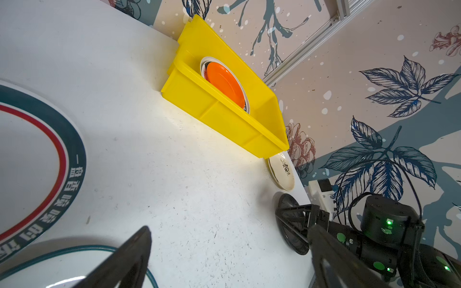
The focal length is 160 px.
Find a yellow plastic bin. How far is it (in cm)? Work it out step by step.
Pixel: (255, 130)
Edges: (176, 51), (275, 153)
Size in pixels = sqrt((275 - 176)^2 + (153 - 51)^2) = 142 px
Real size: about 35.3 cm
Depth = focal length * real size / size in pixels = 160 * 35.3 / 142 = 39.8 cm
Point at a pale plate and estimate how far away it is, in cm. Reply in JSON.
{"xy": [60, 268], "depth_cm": 15.2}
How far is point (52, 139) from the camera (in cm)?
19.2
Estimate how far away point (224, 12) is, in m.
0.494
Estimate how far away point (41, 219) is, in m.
0.157
